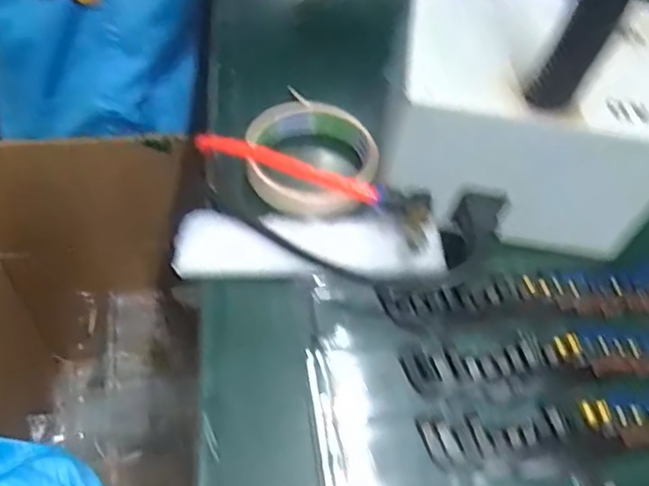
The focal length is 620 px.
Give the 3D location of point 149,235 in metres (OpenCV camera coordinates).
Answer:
(-0.235, -0.010, 0.821)

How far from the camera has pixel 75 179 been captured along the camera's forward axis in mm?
720

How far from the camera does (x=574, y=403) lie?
341 mm

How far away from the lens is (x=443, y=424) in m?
0.331

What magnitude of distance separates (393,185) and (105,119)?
1.417 ft

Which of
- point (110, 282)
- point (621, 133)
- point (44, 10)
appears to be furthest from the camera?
point (110, 282)

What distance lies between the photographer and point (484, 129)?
33.1 centimetres

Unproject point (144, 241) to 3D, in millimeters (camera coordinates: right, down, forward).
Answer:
(-245, -2, 830)

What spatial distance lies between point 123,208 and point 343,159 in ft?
1.350

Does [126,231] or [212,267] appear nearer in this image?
[212,267]

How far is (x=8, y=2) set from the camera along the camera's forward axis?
1.954ft

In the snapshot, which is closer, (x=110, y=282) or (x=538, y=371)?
(x=538, y=371)

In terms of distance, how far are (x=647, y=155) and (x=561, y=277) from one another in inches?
3.63

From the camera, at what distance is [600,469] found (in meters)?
0.322

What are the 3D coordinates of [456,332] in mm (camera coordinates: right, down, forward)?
(76, 52, 360)

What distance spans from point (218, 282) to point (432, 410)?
14.4 centimetres

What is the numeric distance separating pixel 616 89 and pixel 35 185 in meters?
0.637

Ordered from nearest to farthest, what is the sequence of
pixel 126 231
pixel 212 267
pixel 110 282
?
pixel 212 267 < pixel 126 231 < pixel 110 282

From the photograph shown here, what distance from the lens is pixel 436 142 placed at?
1.133ft

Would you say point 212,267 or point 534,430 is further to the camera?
point 212,267

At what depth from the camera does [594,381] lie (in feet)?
1.150

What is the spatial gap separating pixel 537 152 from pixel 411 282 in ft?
0.337

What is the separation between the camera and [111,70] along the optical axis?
0.649 metres
